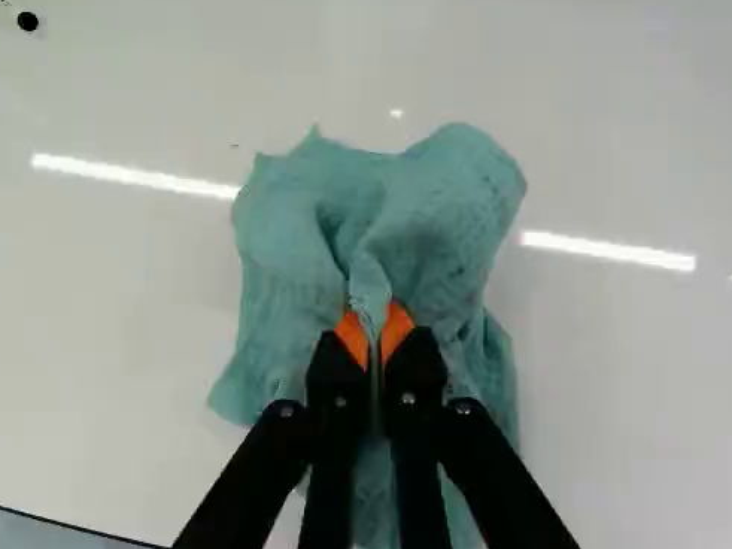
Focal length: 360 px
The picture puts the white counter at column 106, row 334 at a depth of 9.0 in.
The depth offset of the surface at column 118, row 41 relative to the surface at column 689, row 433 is 3.8 in.
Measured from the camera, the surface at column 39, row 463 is 8.2 in away.
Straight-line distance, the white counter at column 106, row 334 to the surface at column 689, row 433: 13.9 in.
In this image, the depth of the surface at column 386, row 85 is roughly 10.8 in.
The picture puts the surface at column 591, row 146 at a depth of 9.9 in.
